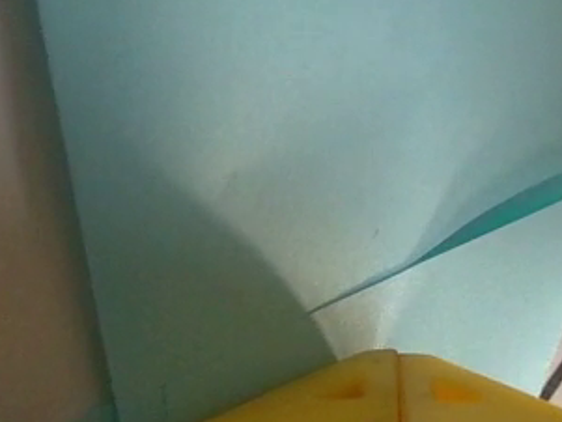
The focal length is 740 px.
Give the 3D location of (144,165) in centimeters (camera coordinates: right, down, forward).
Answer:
(-1.3, -0.5, 7.6)

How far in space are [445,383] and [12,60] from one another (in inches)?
2.17

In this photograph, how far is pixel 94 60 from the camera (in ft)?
0.233

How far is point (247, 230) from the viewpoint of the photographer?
0.084 metres

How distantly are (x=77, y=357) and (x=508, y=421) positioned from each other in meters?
0.042

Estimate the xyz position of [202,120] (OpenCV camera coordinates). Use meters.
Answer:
(-0.008, -0.010, 0.079)

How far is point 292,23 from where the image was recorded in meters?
0.084

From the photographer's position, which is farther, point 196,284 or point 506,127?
point 506,127

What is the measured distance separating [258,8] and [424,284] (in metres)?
0.047

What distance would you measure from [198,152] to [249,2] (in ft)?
0.057

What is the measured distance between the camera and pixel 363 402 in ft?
0.261

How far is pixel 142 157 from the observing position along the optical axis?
0.075 m

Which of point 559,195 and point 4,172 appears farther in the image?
point 559,195

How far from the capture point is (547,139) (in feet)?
0.400

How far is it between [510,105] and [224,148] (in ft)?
0.180

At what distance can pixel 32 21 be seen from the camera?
0.223 ft

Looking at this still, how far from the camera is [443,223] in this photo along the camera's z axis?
10.7 cm

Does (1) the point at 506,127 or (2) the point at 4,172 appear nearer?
(2) the point at 4,172

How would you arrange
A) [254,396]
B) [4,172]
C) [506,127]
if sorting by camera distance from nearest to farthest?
1. [4,172]
2. [254,396]
3. [506,127]

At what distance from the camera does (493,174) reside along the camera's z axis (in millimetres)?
113

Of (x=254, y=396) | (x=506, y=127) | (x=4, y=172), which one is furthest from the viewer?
(x=506, y=127)

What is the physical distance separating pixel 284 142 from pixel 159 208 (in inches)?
0.67

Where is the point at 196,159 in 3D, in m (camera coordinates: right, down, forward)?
(-0.009, -0.005, 0.079)
